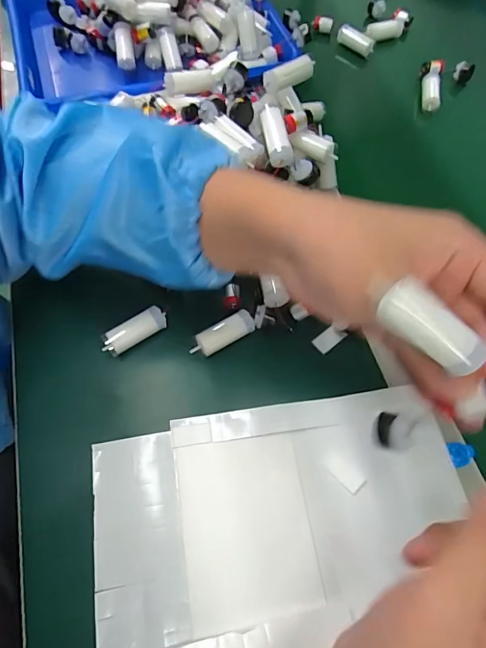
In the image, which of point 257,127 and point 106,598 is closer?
point 106,598

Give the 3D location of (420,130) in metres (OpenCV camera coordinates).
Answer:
(0.399, -0.436, 0.930)

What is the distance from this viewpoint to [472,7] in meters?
0.726

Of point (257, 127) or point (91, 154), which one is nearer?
point (91, 154)

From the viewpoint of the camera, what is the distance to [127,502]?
0.968 feet

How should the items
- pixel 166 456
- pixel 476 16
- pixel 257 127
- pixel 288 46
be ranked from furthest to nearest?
pixel 476 16 > pixel 288 46 > pixel 257 127 > pixel 166 456

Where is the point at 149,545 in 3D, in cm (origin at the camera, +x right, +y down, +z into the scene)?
(-6.4, 15.4, 28.6)

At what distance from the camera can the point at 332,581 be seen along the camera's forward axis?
0.900 feet

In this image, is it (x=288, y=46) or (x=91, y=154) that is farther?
(x=288, y=46)

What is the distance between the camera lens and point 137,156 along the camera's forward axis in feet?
0.774

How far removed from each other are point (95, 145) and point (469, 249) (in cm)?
22.6

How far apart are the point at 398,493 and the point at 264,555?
10.5 cm

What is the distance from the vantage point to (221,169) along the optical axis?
0.794 feet

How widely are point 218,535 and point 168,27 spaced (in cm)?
54.9

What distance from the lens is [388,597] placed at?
184 millimetres

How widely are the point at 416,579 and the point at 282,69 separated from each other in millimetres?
432

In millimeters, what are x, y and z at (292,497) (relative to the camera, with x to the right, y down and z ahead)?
(36, 128, 303)

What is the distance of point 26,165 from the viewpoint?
26.3cm

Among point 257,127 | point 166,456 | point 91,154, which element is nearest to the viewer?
point 91,154

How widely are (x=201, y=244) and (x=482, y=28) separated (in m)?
0.822

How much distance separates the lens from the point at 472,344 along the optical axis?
0.176 metres

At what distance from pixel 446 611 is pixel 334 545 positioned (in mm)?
128

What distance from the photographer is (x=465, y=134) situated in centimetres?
93.1
